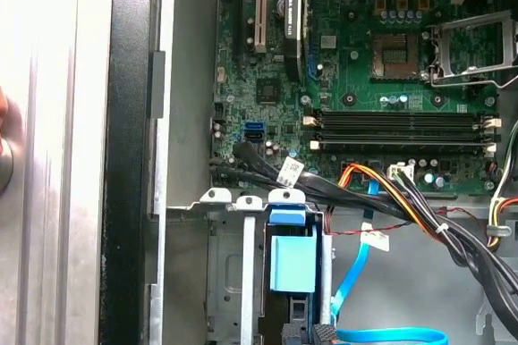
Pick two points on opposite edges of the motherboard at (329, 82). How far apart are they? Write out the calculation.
Actual span ≈ 24.2 cm
Edges: (215, 77), (497, 91)
Span in pixels = √((497 − 215)² + (91 − 77)²) = 282 px
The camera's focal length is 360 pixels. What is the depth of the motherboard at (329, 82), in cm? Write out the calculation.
Depth = focal length × actual span / span in pixels = 360 × 24.2 / 282 = 30.9 cm
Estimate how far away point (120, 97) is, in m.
0.158
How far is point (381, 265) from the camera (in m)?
0.319
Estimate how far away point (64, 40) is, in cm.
35.1
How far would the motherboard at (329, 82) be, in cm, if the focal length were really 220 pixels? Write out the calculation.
Depth = focal length × actual span / span in pixels = 220 × 24.2 / 282 = 18.9 cm
